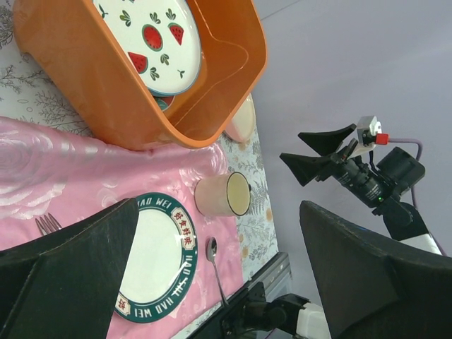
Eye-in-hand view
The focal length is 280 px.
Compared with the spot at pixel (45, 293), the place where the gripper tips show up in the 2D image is higher.
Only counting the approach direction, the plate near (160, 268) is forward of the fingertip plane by 9.2 centimetres.
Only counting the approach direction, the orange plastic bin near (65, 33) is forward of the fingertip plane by 20.2 centimetres.
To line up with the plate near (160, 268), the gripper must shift left.
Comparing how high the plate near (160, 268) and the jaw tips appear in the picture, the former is lower.
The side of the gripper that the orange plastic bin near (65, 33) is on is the left.
